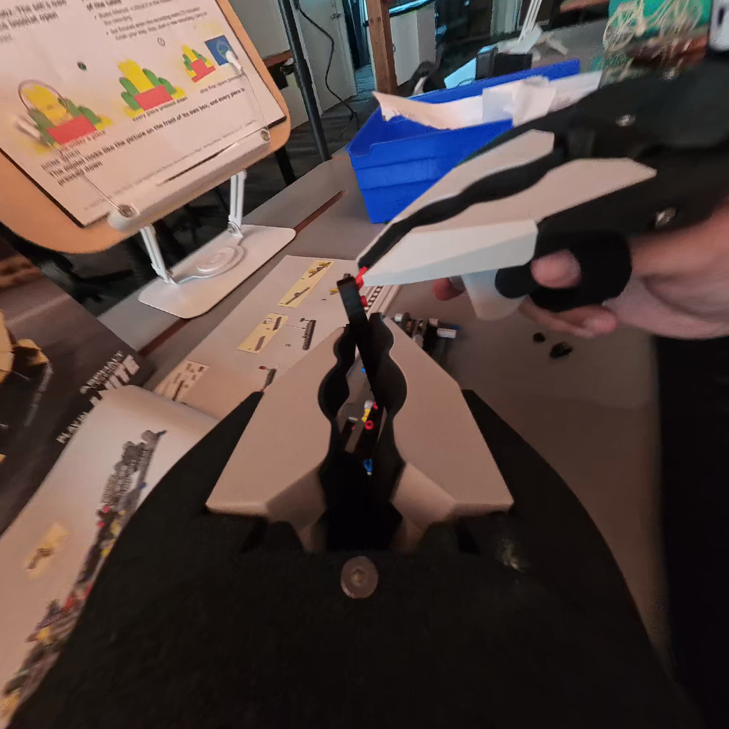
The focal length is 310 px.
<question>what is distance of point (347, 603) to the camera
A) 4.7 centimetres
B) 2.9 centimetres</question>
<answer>A) 4.7 centimetres</answer>
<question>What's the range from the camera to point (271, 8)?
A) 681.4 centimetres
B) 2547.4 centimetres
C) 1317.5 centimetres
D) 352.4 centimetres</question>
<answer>D) 352.4 centimetres</answer>
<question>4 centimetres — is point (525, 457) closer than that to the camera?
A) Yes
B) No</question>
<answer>B) No</answer>
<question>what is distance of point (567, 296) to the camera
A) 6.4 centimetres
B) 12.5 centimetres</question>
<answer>B) 12.5 centimetres</answer>
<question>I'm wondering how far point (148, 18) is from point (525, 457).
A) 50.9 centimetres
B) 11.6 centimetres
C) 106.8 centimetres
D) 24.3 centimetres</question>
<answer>A) 50.9 centimetres</answer>
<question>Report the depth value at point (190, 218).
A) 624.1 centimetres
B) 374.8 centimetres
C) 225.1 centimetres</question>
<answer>C) 225.1 centimetres</answer>
